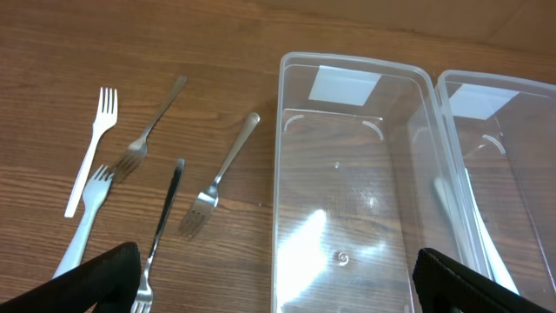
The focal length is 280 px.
To slide the slim white plastic handle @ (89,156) away from the centre of the photo, which side of it should I push, left or right?
right
If the slim white plastic handle were moved farther out on its current side of the gripper, which way would it go in the image, left or right?
left
